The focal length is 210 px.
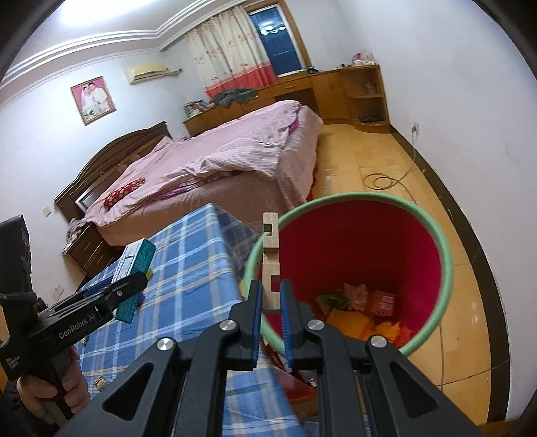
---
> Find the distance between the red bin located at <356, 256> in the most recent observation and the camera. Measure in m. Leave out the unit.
0.354
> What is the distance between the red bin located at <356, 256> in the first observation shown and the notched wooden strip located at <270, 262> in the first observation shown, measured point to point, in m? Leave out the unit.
0.272
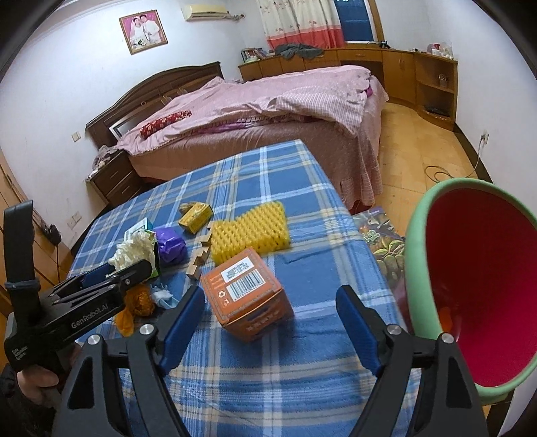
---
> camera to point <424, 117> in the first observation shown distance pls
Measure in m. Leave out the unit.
0.873
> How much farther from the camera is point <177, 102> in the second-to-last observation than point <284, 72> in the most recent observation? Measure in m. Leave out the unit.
0.503
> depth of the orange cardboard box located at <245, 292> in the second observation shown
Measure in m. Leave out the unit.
0.120
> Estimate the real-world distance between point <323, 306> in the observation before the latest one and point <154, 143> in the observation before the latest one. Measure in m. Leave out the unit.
3.063
